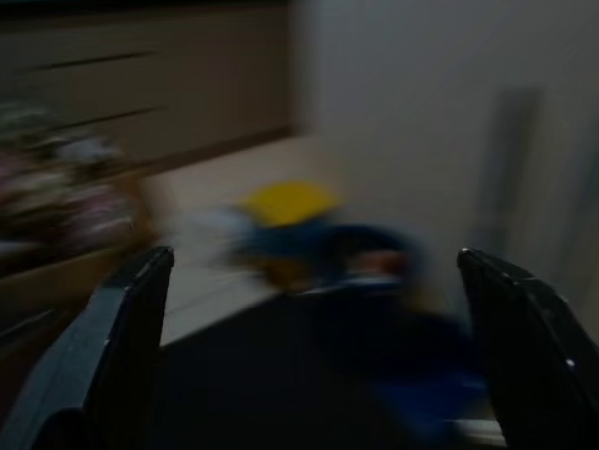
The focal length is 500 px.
Need depth of pixel (490, 370) from the camera.
Answer:
approximately 10 centimetres
What's the camera's distance to pixel (99, 366)?
Answer:
approximately 7 centimetres
Pick the farther one: pixel (55, 358) or pixel (482, 258).
Answer:
pixel (482, 258)
how much farther is pixel (136, 308) compared to pixel (45, 418)
Answer:
approximately 2 centimetres
What's the distance from my viewpoint to pixel (560, 340)?
Answer:
approximately 8 centimetres
What's the as-the-crow-flies distance from pixel (560, 340) to pixel (55, 358)?
Answer:
approximately 8 centimetres
